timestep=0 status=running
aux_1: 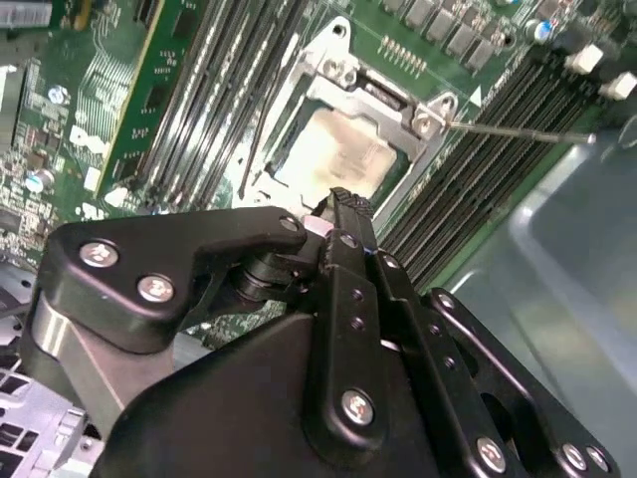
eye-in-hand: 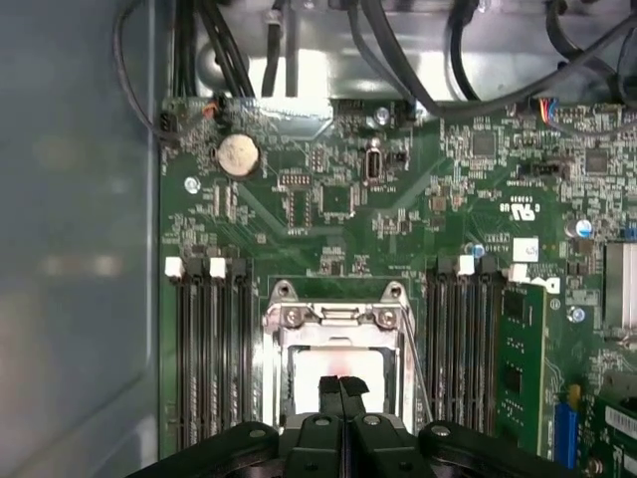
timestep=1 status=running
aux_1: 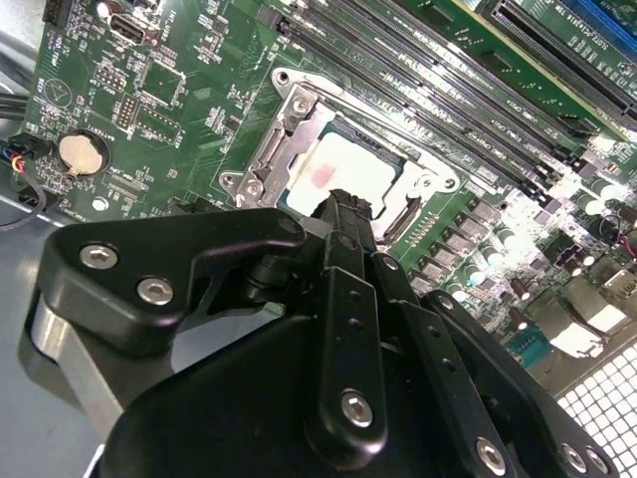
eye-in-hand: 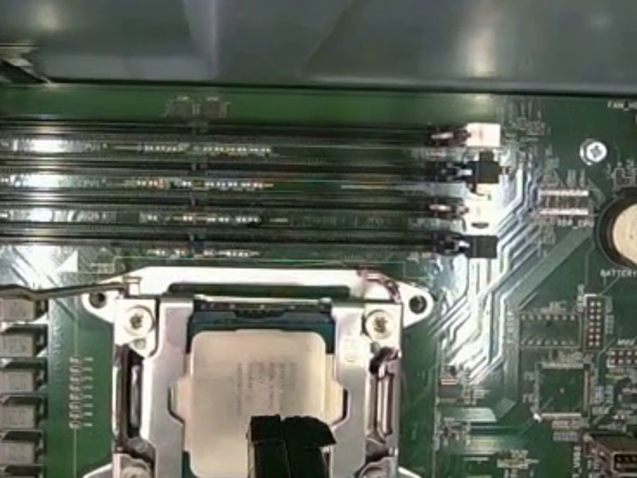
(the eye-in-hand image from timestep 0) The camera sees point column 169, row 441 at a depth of 20 cm.
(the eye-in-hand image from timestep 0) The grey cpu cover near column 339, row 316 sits 19 cm from the camera.
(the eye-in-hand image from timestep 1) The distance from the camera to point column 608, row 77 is 18 cm.
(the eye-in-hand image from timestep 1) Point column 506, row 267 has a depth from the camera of 21 cm.
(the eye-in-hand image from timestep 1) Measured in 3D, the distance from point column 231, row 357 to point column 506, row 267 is 9 cm.
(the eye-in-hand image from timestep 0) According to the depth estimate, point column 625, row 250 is 19 cm from the camera.
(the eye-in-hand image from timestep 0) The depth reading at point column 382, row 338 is 19 cm.
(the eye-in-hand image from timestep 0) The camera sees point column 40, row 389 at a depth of 12 cm.
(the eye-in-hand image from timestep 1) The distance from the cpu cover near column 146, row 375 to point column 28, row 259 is 5 cm.
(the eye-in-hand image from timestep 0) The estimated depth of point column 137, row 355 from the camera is 18 cm.
